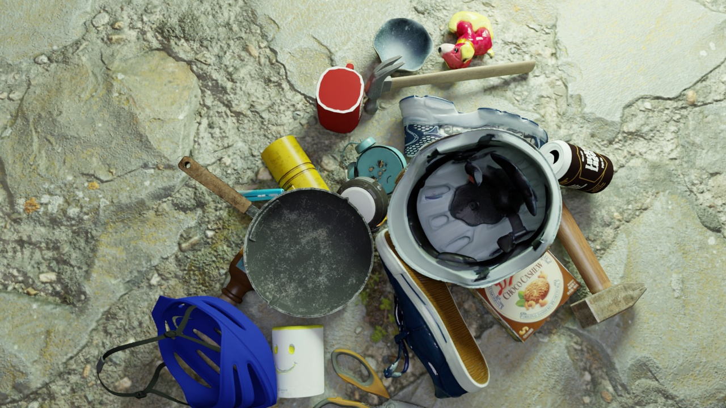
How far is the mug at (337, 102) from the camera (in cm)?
92.5
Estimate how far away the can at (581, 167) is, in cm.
90.0
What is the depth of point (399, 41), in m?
0.944
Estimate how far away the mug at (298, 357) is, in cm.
83.0
